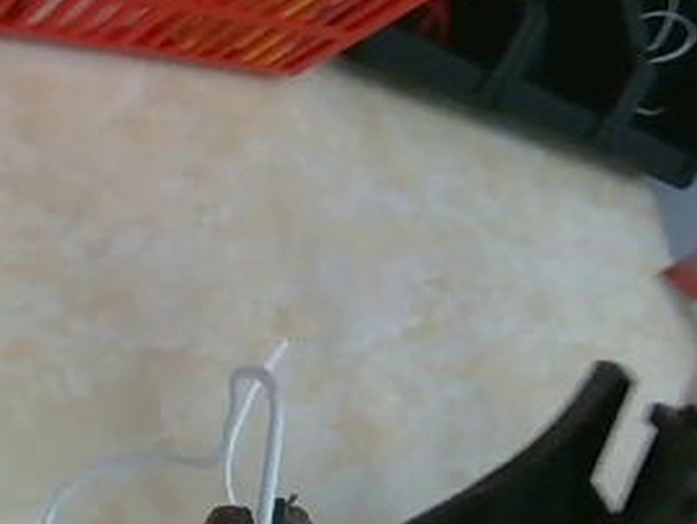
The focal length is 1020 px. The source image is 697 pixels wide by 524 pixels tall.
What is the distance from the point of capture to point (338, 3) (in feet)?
1.800

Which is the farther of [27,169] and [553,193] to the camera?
[553,193]

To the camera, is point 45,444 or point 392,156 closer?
point 45,444

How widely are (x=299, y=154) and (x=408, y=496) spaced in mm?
213

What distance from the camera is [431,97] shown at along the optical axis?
729 millimetres

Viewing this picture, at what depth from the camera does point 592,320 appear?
2.495 feet

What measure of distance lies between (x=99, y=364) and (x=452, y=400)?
24.2cm

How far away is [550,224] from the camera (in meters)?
0.769

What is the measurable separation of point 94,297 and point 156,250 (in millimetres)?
49

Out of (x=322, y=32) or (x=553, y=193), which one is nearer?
(x=322, y=32)

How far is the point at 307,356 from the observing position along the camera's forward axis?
0.566 meters

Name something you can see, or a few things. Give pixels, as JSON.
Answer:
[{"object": "thin white cable", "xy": [252, 426]}]

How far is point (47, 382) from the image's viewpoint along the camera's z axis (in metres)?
0.456

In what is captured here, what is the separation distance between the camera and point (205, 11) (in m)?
0.521

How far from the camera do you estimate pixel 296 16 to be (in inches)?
21.72

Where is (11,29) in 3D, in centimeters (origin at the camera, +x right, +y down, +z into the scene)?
(-16.5, -11.3, 49.9)

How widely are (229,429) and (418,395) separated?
0.504 feet

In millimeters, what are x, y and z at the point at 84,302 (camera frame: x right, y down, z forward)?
(-129, 19, 485)
